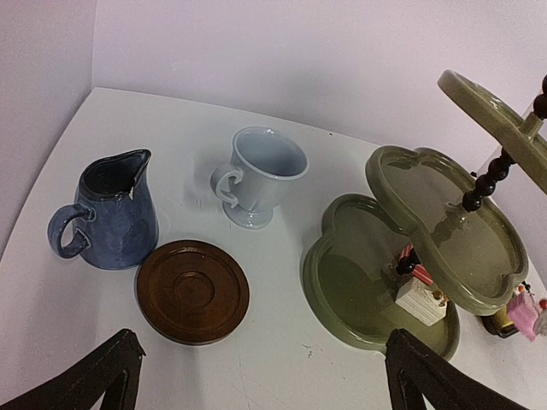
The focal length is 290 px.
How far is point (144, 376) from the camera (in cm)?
19.9
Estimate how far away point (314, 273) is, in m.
0.317
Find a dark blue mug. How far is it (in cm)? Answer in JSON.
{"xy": [111, 215], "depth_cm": 22.0}
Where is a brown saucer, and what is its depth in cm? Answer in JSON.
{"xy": [192, 288], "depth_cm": 26.5}
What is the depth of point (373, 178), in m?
0.265
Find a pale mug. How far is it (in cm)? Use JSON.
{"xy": [270, 183], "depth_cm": 28.7}
